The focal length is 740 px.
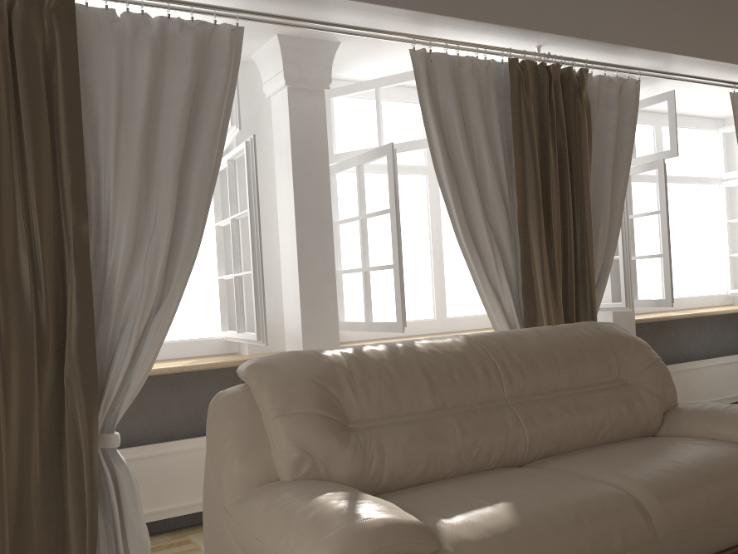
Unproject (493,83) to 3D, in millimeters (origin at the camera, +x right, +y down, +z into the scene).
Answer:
(620, -962, 3694)

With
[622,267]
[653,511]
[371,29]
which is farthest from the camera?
[622,267]

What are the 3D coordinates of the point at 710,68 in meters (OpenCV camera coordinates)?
(2.05, -1.25, 4.47)

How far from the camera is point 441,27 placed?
137 inches

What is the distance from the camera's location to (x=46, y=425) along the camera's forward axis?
102 inches

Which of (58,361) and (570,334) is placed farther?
(570,334)

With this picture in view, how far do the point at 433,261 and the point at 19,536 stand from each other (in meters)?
2.73

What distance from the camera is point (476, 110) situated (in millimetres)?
3621

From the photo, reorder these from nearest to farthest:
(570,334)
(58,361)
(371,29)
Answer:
(58,361) → (570,334) → (371,29)

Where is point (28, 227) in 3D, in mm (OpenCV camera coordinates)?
(-1180, -172, 2543)

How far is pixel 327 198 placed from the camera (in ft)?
11.8

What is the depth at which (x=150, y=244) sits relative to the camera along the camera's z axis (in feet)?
9.18

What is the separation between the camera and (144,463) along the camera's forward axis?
3.34 m

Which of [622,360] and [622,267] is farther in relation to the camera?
[622,267]

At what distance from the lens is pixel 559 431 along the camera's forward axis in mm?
2636

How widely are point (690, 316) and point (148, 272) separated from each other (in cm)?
387

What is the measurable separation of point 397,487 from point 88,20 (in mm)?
2003

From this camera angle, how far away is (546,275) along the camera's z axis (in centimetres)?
361

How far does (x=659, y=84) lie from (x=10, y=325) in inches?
161

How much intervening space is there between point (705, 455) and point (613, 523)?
61 centimetres

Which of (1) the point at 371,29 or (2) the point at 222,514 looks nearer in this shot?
(2) the point at 222,514

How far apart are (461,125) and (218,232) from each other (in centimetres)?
132

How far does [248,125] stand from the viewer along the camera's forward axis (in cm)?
380
